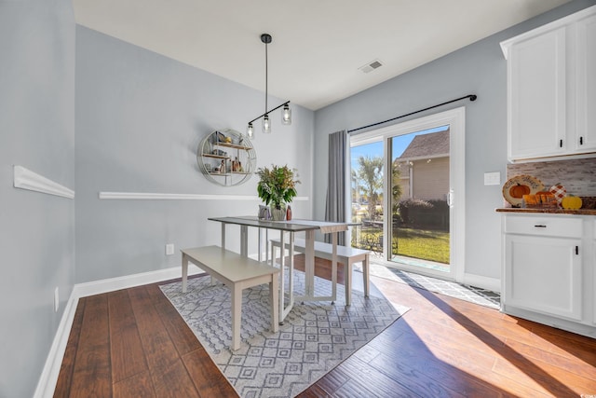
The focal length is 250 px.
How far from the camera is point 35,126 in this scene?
110cm

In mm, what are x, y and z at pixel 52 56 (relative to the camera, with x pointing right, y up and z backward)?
(-1437, 834, -1436)

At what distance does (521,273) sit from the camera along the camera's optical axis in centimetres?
196

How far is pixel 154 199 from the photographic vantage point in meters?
2.82

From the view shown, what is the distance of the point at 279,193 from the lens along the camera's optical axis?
7.64ft

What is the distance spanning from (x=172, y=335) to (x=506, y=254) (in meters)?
2.67

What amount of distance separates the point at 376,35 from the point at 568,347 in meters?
2.98

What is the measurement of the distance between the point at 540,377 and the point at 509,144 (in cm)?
180

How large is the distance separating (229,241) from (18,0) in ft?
9.43

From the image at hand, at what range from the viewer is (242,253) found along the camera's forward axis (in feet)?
8.60

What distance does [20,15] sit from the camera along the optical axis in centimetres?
93

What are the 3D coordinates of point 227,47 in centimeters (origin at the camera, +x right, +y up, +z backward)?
(-79, 170, -274)

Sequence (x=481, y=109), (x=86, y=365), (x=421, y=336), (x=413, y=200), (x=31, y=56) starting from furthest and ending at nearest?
1. (x=413, y=200)
2. (x=481, y=109)
3. (x=421, y=336)
4. (x=86, y=365)
5. (x=31, y=56)

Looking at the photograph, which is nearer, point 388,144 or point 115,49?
point 115,49

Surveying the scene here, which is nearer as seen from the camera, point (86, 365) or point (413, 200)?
point (86, 365)

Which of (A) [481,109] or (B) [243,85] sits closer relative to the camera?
(A) [481,109]

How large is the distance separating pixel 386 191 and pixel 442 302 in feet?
5.52

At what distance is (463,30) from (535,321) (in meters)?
2.74

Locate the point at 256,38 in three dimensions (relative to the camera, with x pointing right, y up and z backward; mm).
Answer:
(-441, 1706, -2611)

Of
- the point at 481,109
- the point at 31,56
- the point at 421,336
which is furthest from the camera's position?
the point at 481,109

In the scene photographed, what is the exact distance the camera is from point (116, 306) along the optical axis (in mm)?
2189

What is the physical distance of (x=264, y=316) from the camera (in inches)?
79.0

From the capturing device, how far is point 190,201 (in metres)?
3.11
